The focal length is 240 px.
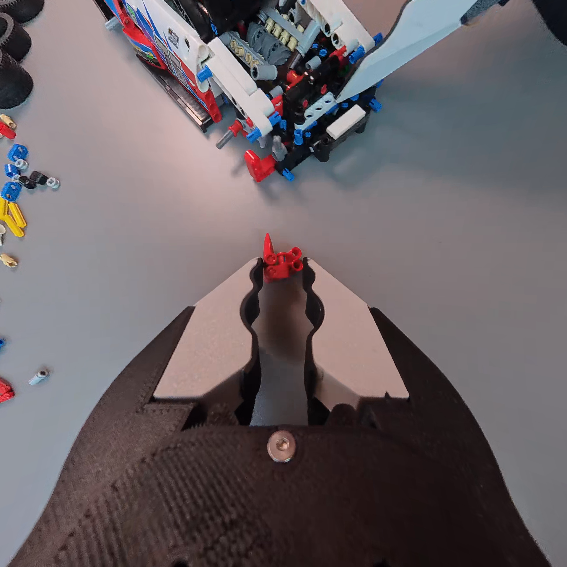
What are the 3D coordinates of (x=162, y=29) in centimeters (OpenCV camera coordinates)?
(-7.7, -16.2, 15.2)

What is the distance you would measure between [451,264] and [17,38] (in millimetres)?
406

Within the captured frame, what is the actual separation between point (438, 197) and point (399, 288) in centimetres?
6.7

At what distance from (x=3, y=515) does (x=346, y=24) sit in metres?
0.364

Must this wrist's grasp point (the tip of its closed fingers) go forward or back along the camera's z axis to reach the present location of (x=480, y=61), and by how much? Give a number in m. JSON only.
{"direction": "forward", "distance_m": 0.019}

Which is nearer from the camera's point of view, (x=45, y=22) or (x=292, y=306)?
(x=292, y=306)

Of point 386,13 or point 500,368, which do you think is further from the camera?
point 386,13

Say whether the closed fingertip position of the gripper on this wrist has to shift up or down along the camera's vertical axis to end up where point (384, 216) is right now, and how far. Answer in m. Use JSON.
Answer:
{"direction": "up", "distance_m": 0.030}

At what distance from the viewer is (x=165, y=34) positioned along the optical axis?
0.500 feet

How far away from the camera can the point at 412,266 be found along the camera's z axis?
0.150 m

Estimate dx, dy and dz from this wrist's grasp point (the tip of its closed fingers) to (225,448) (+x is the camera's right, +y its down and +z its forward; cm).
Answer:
(-1.2, 4.9, -10.3)

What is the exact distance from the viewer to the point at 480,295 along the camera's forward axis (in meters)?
0.142

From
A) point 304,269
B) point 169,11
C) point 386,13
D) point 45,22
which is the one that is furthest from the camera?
point 45,22

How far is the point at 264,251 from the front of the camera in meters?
0.147

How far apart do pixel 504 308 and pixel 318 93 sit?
173mm

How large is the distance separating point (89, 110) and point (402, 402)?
300 millimetres

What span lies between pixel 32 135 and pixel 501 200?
364mm

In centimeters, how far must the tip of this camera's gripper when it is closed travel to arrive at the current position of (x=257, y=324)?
4.4

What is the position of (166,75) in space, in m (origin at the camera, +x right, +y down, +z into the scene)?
(-0.095, -0.169, 0.193)

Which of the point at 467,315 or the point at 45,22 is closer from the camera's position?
the point at 467,315

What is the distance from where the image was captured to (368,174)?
165 millimetres

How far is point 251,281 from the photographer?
11.1 centimetres

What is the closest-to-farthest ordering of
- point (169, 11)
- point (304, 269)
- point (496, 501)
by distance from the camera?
1. point (496, 501)
2. point (304, 269)
3. point (169, 11)

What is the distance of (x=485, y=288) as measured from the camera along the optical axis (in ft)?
0.468

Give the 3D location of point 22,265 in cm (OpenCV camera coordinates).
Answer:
(-19.7, -1.3, 17.9)

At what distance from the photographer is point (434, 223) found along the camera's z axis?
0.504ft

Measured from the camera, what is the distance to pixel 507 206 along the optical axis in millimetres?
150
